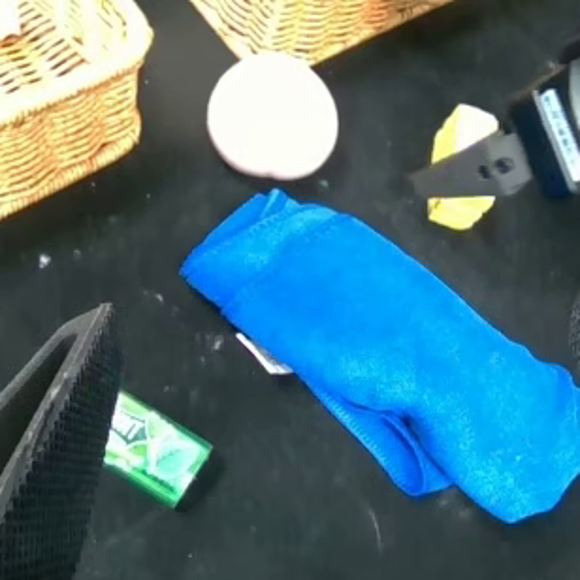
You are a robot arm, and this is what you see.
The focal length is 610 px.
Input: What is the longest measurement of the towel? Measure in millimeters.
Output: 198 mm
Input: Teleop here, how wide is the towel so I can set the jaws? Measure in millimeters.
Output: 84 mm
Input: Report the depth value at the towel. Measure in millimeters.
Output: 262 mm
